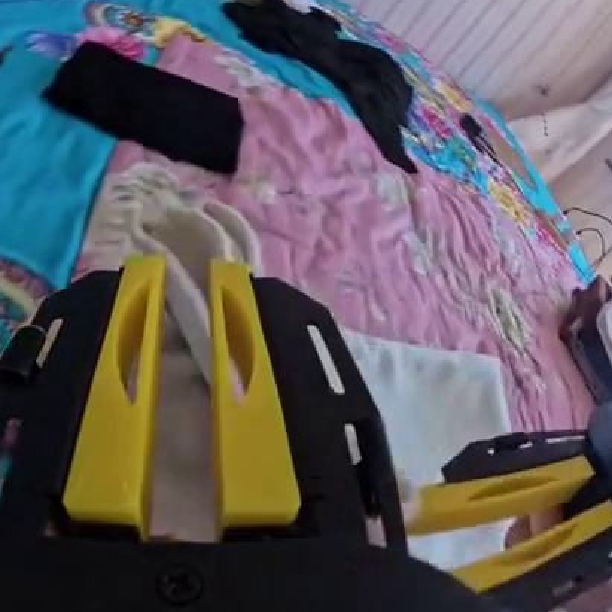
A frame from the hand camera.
How much farther into the scene does the point at (462, 73) lie than the point at (93, 143)? (Unit: inches) Round it. Don't use digits.
sixty-one inches
From where this photo was taken, how far away is the point at (24, 256)? (Unit: inches) Round it. Don't use digits.
thirteen inches
Is it the point at (161, 27) or the point at (510, 158) that's closer to the camera?
the point at (161, 27)
Which one is farther, camera-wise: the point at (495, 301) or the point at (425, 81)?
the point at (425, 81)
The point at (495, 301) and the point at (462, 73): distance? (Unit: inches) Round it. Don't use digits.
sixty-eight inches
distance from the point at (161, 27) to the point at (93, 143)? (Unit: inches) Round it. Don't use digits.
sixteen inches
Not the pixel distance, the real one: how far is the point at (425, 81) from the point at (24, 256)? (Unit: inches) Round it. Don't use digits.
sixty-seven inches
